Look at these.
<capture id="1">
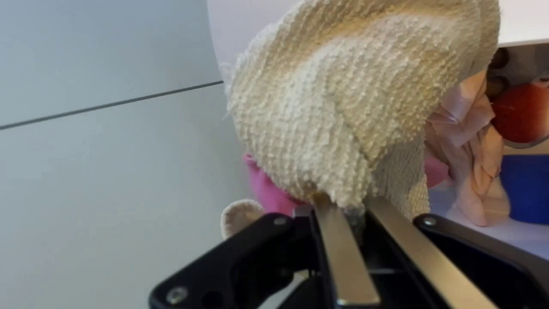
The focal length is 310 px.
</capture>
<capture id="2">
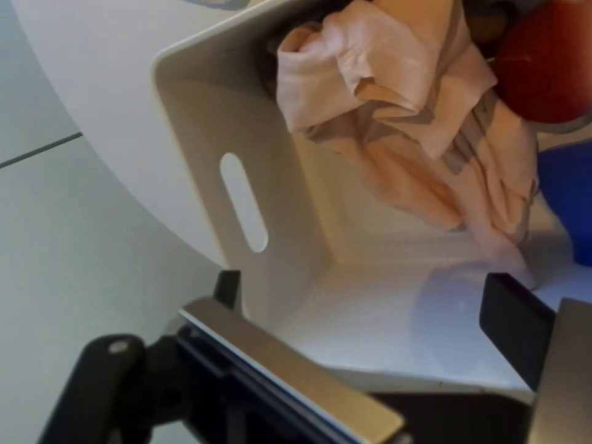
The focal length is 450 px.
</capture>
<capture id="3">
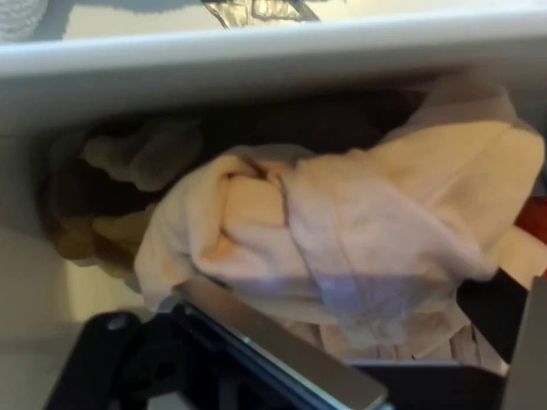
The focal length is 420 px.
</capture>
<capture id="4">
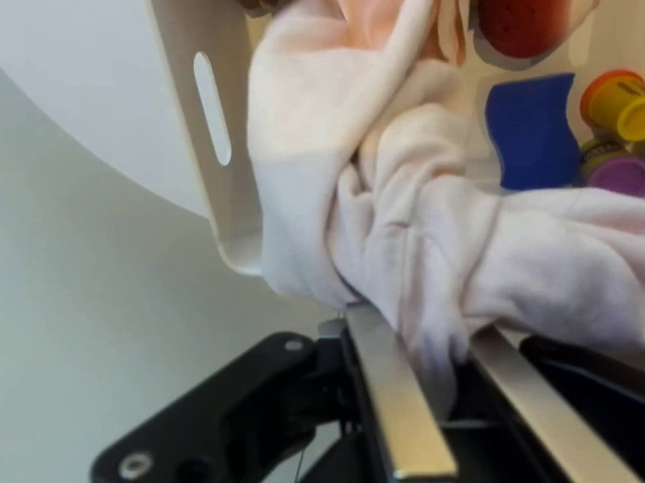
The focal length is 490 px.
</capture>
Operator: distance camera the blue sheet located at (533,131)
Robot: About 18.6 inches
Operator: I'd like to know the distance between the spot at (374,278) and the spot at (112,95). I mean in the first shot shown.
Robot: About 39.2 inches
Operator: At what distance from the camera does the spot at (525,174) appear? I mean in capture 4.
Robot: About 19.5 inches
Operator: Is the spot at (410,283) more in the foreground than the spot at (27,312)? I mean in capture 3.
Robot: Yep
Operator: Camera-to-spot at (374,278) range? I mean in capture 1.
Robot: About 3.3 inches
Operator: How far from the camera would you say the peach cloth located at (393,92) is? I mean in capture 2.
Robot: About 11.0 inches
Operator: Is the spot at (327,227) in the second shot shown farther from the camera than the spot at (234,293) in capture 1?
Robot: Yep
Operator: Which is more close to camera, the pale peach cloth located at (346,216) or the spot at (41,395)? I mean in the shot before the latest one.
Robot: The pale peach cloth located at (346,216)
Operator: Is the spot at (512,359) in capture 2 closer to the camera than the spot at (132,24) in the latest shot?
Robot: Yep
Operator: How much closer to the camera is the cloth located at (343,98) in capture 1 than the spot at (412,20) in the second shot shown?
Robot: 5.7 inches
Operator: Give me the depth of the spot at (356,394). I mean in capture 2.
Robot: About 3.3 inches
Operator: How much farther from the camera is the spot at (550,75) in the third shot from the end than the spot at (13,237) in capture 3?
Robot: 4.1 inches
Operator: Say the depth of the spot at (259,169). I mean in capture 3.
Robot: About 5.3 inches
